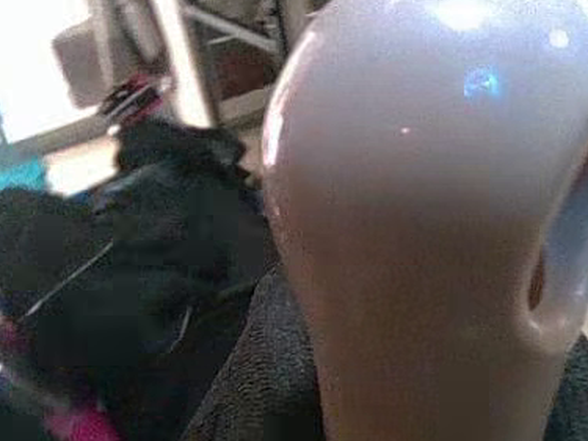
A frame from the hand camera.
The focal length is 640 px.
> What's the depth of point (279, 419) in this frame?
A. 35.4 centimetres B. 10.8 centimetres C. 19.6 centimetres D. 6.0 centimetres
D
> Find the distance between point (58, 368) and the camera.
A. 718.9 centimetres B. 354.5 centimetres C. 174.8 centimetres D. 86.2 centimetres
D
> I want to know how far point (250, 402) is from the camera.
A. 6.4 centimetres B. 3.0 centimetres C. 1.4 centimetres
A
